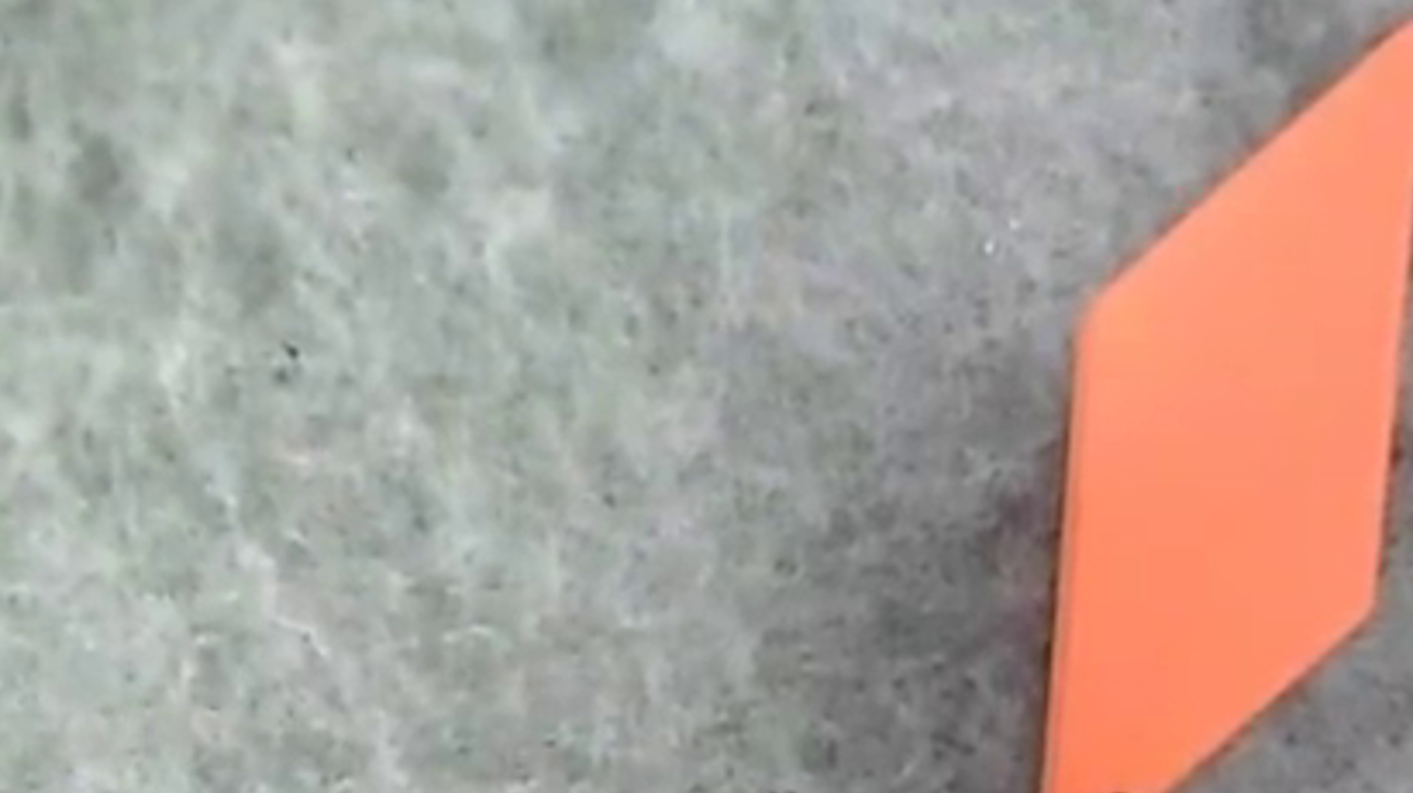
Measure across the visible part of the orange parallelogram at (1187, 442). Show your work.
True size ~ 2.6 cm
Edge pixels: (1070, 430), (1386, 463)
Size in the image = sqrt((1386 - 1070)**2 + (463 - 430)**2) = 318 px
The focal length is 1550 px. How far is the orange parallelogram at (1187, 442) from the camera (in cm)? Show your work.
Distance = focal length * true size / size in the image = 1550 * 2.6 / 318 = 12.7 cm
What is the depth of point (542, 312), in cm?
13.0
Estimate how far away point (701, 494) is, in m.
0.13
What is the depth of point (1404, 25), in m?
0.13
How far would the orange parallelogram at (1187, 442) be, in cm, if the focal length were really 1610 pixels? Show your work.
Distance = focal length * true size / size in the image = 1610 * 2.6 / 318 = 13.2 cm
